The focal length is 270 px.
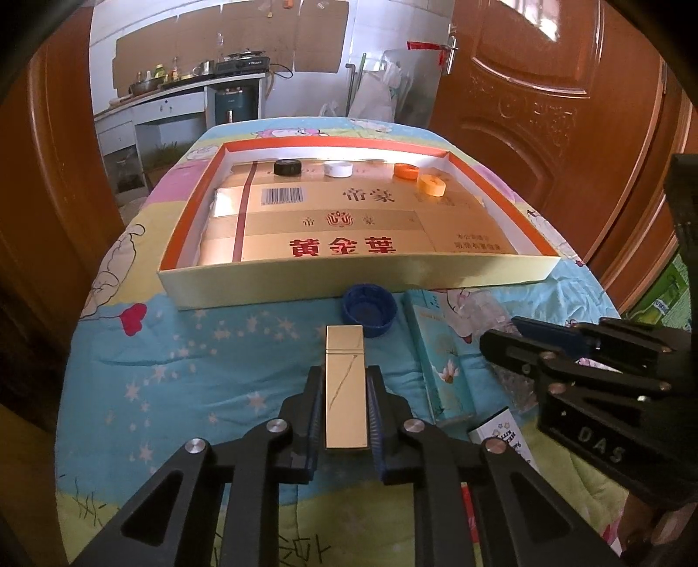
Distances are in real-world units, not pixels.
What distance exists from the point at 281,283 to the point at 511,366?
13.0 cm

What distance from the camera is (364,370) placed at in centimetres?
11.5

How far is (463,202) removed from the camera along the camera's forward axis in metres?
0.259

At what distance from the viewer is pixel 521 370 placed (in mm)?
109

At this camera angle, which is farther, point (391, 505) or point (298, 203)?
point (298, 203)

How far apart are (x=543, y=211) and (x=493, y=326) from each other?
2.052ft

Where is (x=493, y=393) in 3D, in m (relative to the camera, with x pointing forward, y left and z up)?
(0.131, -0.084, -0.050)

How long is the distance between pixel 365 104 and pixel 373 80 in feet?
0.584

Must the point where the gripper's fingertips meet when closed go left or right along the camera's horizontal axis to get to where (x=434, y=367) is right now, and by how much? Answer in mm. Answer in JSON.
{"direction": "right", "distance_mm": 45}

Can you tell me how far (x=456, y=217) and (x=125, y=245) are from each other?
1.002 feet

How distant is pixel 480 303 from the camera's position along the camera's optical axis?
153mm

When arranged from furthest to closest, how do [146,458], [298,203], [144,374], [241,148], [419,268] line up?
[241,148] > [298,203] > [419,268] > [144,374] > [146,458]

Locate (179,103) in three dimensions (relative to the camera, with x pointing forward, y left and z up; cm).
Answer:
(96.7, 95.0, 114.9)

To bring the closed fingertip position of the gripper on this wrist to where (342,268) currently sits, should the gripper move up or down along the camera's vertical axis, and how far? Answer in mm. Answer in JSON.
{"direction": "up", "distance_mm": 54}

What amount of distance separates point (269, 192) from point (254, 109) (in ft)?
5.184

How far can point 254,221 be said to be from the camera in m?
0.196

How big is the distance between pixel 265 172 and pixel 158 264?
6.26 inches

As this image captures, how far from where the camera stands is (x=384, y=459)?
0.070 m

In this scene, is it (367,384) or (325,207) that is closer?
(367,384)

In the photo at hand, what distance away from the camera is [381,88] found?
3.423 feet

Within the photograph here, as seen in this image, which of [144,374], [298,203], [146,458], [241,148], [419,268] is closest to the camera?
[146,458]

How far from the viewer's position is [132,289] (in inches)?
5.59

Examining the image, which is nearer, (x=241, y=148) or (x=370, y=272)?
(x=370, y=272)

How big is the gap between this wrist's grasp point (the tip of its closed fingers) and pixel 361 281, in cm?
5.5

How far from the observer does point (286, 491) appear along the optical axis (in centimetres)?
9.2

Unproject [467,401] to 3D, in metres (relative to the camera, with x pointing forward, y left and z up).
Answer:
(0.118, -0.061, -0.048)

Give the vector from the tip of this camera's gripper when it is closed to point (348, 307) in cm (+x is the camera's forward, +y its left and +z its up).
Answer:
(1.9, -0.2, 3.3)
